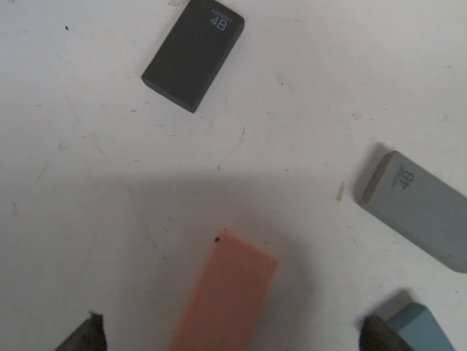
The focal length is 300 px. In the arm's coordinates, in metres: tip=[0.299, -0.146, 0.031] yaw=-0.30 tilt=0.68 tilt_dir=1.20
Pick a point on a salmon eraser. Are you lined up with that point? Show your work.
Salmon eraser: at (224, 306)
Going straight down, the gripper lands at: (227, 318)
Offset right in the image: about -0.001 m
Offset up in the image: about 0.004 m
Image right, in the arm's axes = (cos(yaw), sin(yaw)) = (cos(-0.30), sin(-0.30)) = (0.955, -0.296)
Image up, in the arm's axes = (-sin(yaw), cos(yaw)) = (0.296, 0.955)
Move = offset right * image right + offset up * image up = -0.001 * (0.955, -0.296) + 0.004 * (0.296, 0.955) = (0.000, 0.004) m
Goal = tip + move = (0.299, -0.146) + (0.000, 0.004) = (0.299, -0.142) m
Length of the move = sqrt(0.000^2 + 0.004^2) = 0.004 m
Lined up (within 0.02 m)? 0.004 < 0.02, so yes
